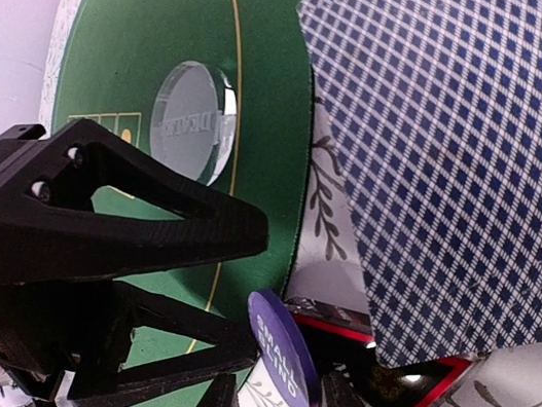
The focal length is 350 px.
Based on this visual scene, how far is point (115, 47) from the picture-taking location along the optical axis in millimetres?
245

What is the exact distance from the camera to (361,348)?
92mm

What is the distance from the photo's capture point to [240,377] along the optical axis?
14.4cm

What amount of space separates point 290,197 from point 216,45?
82mm

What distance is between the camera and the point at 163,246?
0.273 feet

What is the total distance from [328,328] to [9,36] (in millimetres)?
794

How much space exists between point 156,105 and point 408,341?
0.520ft

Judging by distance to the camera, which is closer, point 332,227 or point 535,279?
point 535,279

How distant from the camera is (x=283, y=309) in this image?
103mm

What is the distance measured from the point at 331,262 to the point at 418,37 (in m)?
0.073

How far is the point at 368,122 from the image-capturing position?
71 mm

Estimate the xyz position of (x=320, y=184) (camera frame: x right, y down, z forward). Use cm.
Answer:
(1.6, -0.6, 11.4)

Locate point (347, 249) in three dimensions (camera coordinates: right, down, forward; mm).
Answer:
(24, 14, 107)

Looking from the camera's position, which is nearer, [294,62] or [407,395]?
[407,395]

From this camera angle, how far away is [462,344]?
0.200 feet

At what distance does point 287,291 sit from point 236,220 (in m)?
0.042

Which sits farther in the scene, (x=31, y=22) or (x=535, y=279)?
(x=31, y=22)

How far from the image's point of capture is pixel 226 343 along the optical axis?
5.14 inches

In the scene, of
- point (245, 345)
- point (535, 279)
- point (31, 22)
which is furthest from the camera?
point (31, 22)

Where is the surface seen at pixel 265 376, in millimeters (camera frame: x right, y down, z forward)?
(-2, 73, 136)

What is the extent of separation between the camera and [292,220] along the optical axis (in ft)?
0.397

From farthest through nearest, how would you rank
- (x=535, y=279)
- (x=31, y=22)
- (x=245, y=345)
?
1. (x=31, y=22)
2. (x=245, y=345)
3. (x=535, y=279)

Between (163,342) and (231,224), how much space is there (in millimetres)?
139
